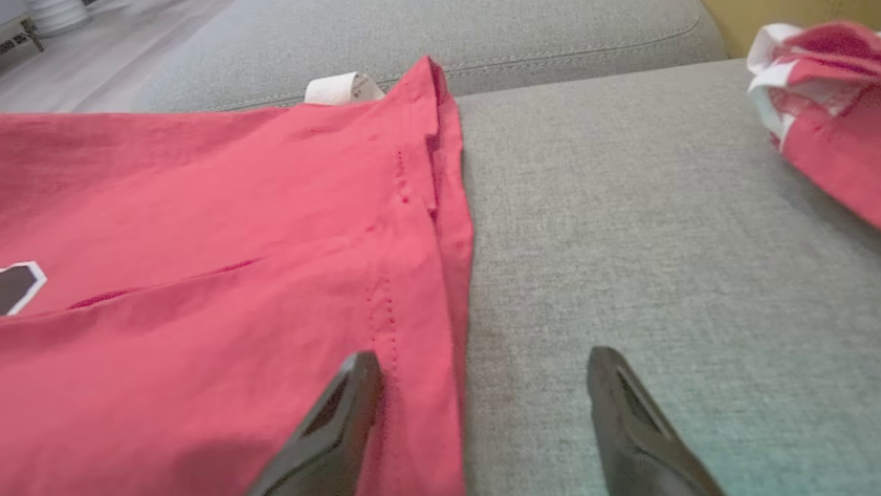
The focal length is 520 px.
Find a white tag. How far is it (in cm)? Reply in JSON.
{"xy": [337, 90], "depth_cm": 26.5}
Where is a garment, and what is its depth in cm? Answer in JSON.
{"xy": [203, 250], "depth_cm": 17.2}
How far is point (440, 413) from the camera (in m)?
0.106
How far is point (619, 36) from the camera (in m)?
0.392
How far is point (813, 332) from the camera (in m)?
0.120
